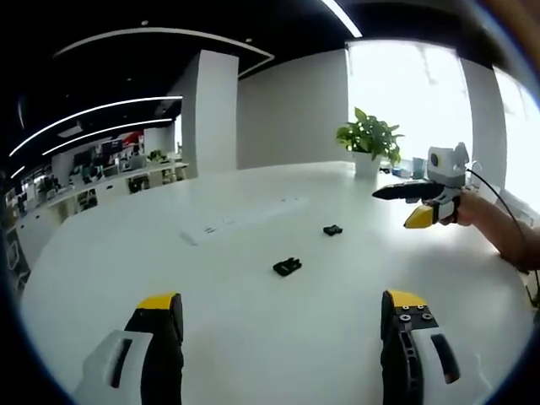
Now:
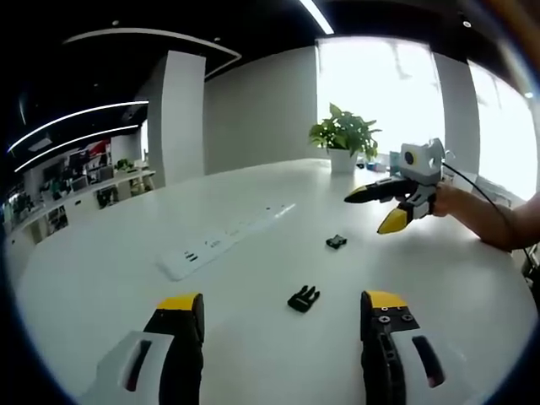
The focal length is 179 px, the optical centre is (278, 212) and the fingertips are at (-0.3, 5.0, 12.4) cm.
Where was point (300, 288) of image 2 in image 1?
[287, 259]
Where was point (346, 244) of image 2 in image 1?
[341, 234]
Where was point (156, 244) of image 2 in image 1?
[182, 220]
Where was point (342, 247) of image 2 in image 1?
[337, 236]
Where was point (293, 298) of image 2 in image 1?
[278, 265]
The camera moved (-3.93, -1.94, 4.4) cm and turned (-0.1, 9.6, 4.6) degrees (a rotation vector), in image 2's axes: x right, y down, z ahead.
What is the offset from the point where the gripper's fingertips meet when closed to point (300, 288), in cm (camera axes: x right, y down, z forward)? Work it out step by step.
In image 1: (287, 259)
Lens distortion: small
Corrected for the turn = (287, 259) rotated by (0.1, -9.6, -4.6) degrees = (261, 259)
Disparity in x = 261 - 300 = -39 px
Pixels from centre = 261 - 278 = -17 px
Depth = (focal length * move right - pixels from centre * move ahead) / disparity = (179 * (-3.93) - (-17) * 4.4) / (-39) = (-703.47 - (-74.8)) / (-39) = -628.67 / (-39) = 16.1 cm
Right of the camera: about 2.2 cm
Down from the camera: about 7.4 cm
From the fingertips = (right, down, depth) - fingertips = (2.2, 7.4, 16.1) - (-0.3, 5.0, 12.4) = (2.5, 2.4, 3.7) cm
Is that point where the fingertips would close? no
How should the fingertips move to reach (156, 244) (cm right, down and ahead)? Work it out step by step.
In image 1: (182, 220)
Lens distortion: too large to triangulate
Depth by eye: about 24.0 cm
Right of the camera: about -19.9 cm
Down from the camera: about 5.3 cm
From the fingertips = (right, down, depth) - fingertips = (-19.9, 5.3, 24.0) - (-0.3, 5.0, 12.4) = (-19.6, 0.3, 11.6) cm
Is that point where the fingertips would close? no
